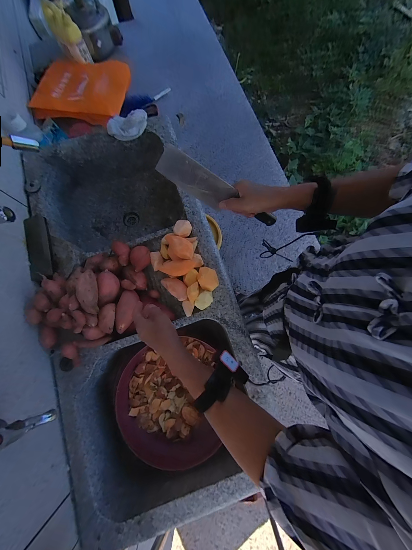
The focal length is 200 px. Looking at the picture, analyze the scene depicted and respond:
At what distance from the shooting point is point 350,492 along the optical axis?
176 mm

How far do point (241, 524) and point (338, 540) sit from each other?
144.9cm

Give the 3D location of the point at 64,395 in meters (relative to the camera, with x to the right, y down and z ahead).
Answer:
(-0.370, 0.314, 0.519)

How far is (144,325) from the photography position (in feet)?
1.265

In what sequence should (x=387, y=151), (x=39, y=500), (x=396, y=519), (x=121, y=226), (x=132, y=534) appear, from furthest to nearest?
(x=387, y=151)
(x=121, y=226)
(x=132, y=534)
(x=39, y=500)
(x=396, y=519)

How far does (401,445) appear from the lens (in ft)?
0.463

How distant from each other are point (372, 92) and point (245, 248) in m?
1.950

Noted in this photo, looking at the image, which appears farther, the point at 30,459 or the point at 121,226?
the point at 121,226

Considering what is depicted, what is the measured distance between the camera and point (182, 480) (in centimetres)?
52.9

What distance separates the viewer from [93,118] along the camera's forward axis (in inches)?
33.34

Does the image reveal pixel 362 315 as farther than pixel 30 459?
No

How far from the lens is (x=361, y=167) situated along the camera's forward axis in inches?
69.28

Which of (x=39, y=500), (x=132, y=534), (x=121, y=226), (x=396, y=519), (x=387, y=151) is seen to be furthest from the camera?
(x=387, y=151)

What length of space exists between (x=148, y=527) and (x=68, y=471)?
230 mm

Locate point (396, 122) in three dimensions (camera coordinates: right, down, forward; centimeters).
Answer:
(173.2, -139.1, 180.8)

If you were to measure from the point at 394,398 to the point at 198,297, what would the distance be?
44.1 centimetres

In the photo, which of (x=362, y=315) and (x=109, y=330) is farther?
(x=109, y=330)

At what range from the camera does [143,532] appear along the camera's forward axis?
18.15 inches

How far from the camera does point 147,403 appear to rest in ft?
2.098

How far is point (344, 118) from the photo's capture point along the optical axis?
5.757ft

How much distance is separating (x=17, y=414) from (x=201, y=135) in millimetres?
1868

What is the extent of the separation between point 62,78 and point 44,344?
1133 millimetres

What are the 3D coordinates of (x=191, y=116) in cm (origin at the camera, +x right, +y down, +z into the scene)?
(-11.9, -127.3, 159.4)
